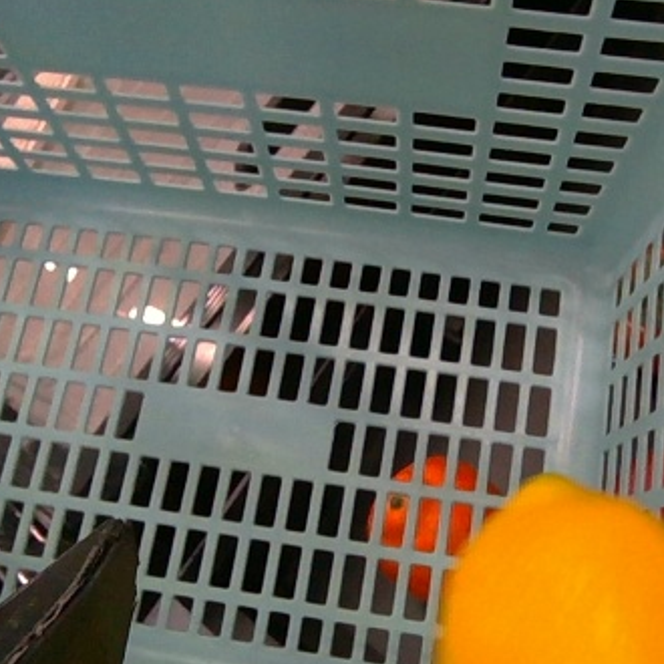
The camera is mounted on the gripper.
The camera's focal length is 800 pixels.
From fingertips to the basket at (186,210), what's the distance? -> 322 mm
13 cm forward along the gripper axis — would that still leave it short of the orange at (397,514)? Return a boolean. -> True
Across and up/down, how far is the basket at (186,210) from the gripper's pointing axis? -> Left: 108 mm, down: 56 mm
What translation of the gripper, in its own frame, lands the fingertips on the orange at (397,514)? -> Left: 6 mm, down: 162 mm, forward: 200 mm
